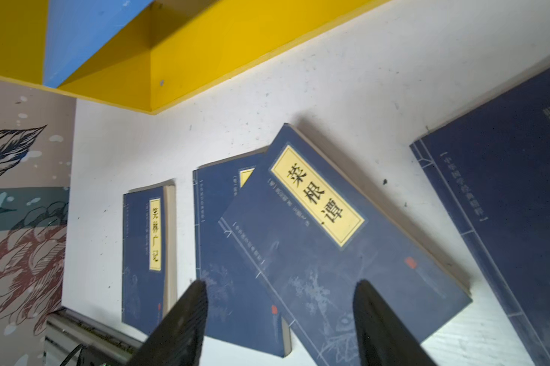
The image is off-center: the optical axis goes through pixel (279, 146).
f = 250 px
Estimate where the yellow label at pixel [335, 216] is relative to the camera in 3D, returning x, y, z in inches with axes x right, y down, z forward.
(1.9, 2.2, 8.5)
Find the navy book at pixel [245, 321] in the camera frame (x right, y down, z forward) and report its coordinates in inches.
(-1.4, 6.7, 10.4)
